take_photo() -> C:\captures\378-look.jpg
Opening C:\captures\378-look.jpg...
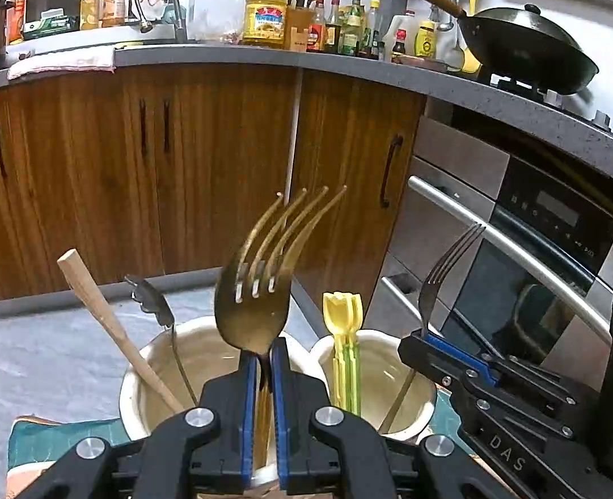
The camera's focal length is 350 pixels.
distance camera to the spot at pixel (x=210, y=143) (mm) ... 914
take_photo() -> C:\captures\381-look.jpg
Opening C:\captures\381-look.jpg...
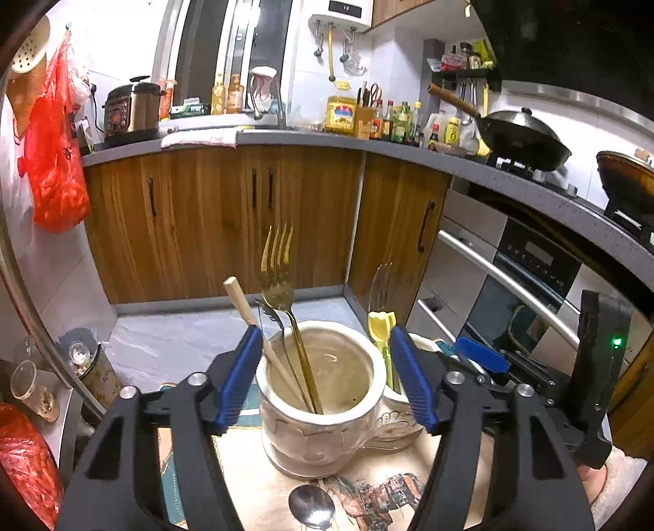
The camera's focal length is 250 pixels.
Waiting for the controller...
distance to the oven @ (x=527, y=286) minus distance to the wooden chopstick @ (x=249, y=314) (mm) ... 236
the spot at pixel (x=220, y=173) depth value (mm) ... 815
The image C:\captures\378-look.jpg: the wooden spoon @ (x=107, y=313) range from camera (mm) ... 110
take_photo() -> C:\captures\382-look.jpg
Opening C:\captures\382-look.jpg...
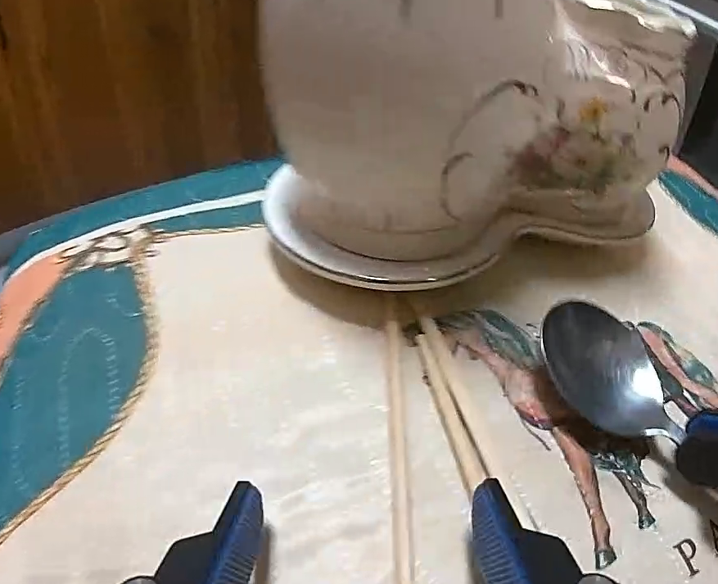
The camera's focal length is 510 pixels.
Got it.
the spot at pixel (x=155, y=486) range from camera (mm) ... 133
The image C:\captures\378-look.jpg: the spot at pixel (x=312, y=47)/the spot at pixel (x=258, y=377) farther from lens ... spot at pixel (x=312, y=47)
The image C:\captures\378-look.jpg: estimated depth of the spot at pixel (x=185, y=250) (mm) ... 1056
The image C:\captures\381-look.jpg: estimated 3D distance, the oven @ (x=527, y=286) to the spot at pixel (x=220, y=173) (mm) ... 972
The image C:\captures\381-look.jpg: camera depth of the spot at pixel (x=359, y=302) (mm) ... 1146
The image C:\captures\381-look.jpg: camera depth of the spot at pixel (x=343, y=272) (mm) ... 1238
